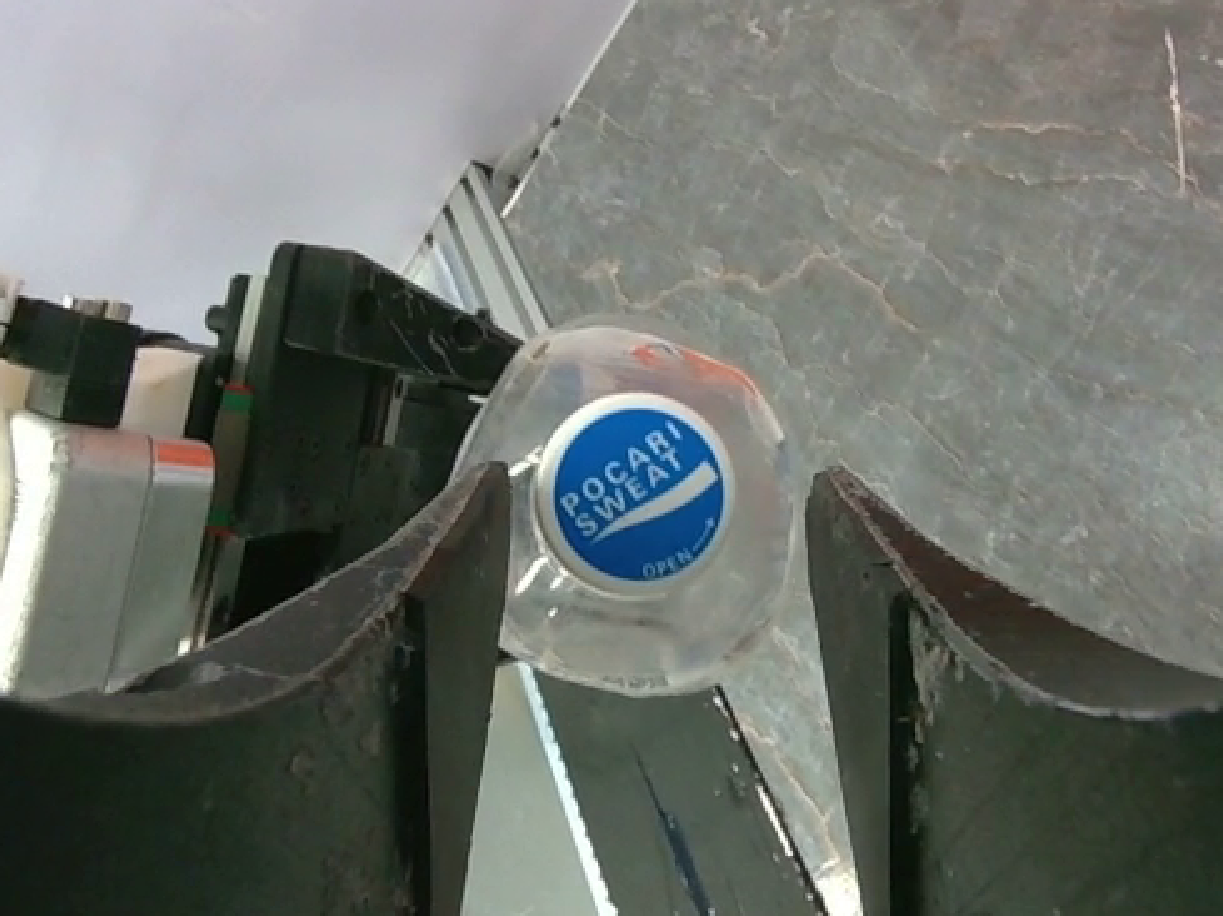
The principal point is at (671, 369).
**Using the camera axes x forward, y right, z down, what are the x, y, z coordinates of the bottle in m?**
(0.141, -0.002, 0.024)

